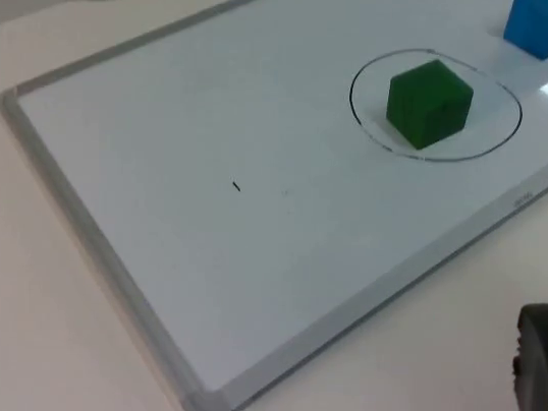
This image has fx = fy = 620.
**Tell me the width of the green cube at pixel (429, 100) in the real world.
[a] 7.0 cm [b] 3.9 cm [c] 2.2 cm**
a

**Need depth of the circle at pixel (495, 118) from the camera.
[a] 55.7 cm [b] 34.9 cm**
a

